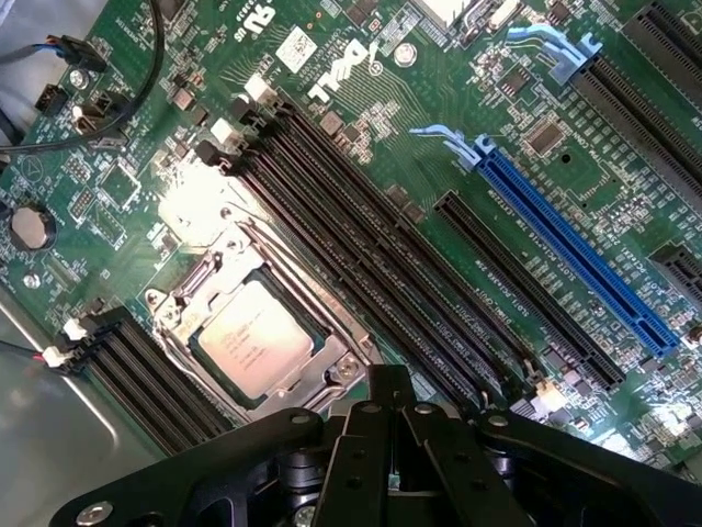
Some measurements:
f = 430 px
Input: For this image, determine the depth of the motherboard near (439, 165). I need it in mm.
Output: 158 millimetres
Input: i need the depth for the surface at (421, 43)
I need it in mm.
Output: 152 millimetres
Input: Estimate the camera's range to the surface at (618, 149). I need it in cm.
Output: 14.3 centimetres
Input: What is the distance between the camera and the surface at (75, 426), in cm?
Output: 20.0 centimetres
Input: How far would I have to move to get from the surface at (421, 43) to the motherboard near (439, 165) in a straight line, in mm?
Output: 43 millimetres
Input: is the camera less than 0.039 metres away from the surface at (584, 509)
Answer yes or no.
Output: No
